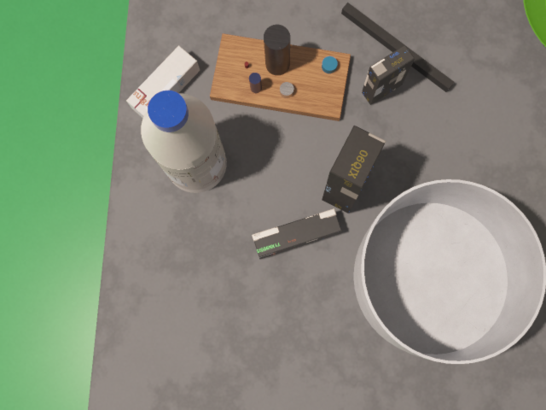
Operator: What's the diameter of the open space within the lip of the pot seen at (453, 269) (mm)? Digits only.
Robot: 153
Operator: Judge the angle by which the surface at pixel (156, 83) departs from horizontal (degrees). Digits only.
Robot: 0
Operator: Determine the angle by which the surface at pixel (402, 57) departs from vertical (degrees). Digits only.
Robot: 90
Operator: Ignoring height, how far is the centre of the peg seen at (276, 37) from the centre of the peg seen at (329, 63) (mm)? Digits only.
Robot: 53
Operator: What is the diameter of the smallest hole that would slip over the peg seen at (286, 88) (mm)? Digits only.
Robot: 14
